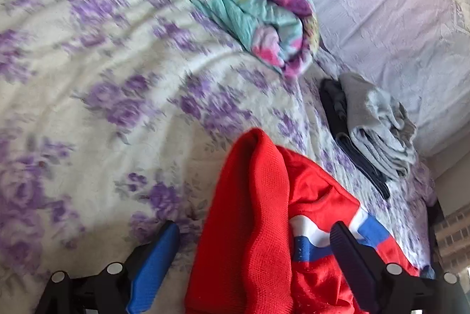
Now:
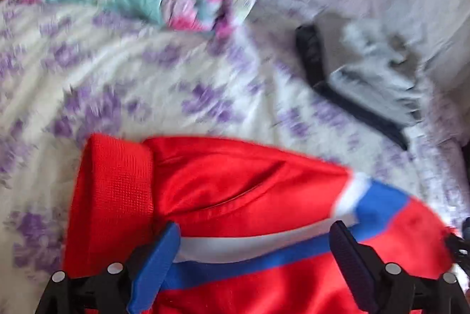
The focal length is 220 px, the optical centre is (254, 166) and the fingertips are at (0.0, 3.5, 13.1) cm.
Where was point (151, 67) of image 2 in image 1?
[251, 84]
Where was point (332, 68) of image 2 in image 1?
[354, 125]
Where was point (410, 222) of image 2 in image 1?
[388, 252]
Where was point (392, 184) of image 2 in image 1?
[379, 221]
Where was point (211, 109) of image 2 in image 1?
[294, 136]
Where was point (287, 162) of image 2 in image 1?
[334, 186]
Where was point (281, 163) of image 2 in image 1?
[331, 186]
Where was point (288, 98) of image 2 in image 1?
[323, 140]
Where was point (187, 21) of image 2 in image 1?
[272, 54]
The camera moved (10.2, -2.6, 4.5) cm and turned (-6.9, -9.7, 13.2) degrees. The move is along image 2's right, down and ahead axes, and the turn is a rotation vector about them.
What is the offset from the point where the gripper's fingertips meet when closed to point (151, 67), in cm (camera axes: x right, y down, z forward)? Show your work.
In image 1: (251, 84)
Lens distortion: too large to triangulate
Depth by eye ~ 16.5 cm
Right of the camera ~ -9.1 cm
Down from the camera ~ -8.8 cm
From the fingertips = (right, down, depth) - fingertips = (-9.1, -8.8, 16.5) - (0.0, 3.5, 13.1) = (-9.1, -12.3, 3.4) cm
If I closed now, would that point be between the fingertips? no
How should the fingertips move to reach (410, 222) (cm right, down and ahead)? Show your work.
In image 1: (388, 252)
Lens distortion: too large to triangulate
Depth by eye ~ 23.1 cm
Right of the camera ~ 20.9 cm
Down from the camera ~ 7.5 cm
From the fingertips = (right, down, depth) - fingertips = (20.9, 7.5, 23.1) - (0.0, 3.5, 13.1) = (20.9, 4.0, 10.0) cm
If I closed now, would that point be between the fingertips? no
